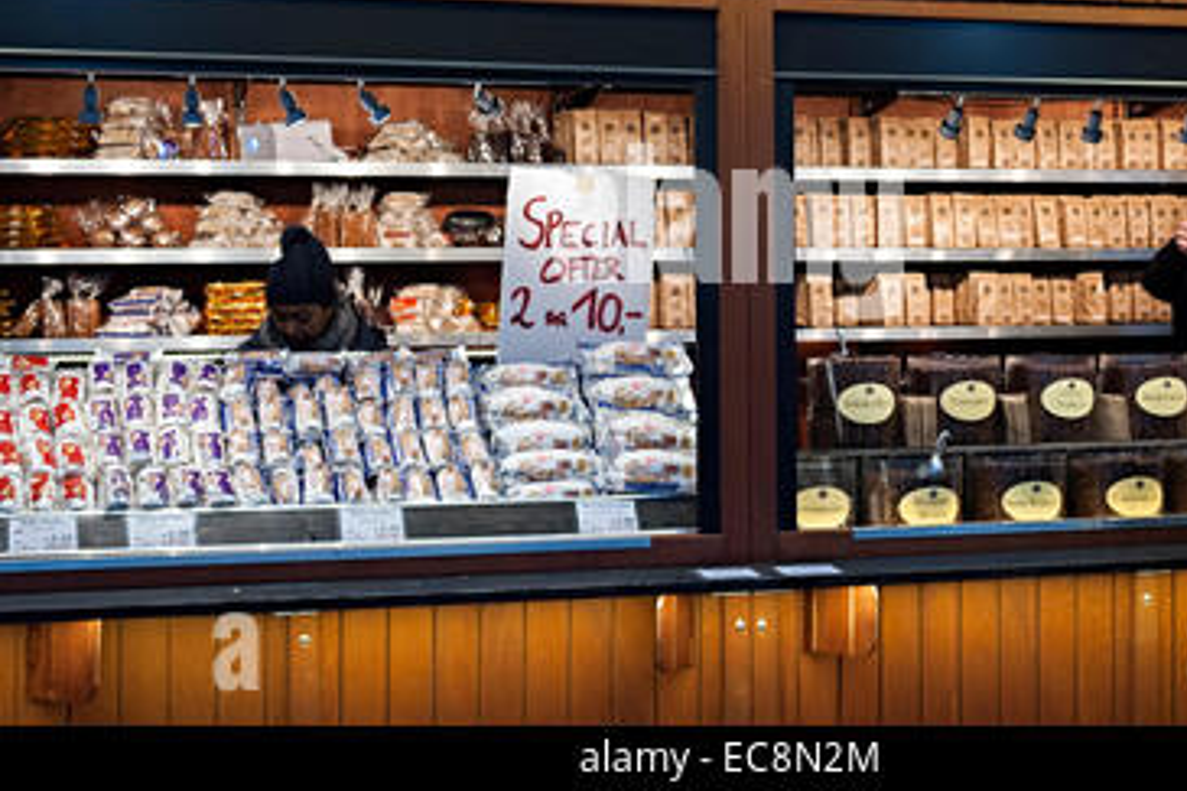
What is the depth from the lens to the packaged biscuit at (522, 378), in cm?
364.6
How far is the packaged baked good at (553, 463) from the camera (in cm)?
352.0
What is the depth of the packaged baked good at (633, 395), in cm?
363.7
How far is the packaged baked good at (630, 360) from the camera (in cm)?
368.8
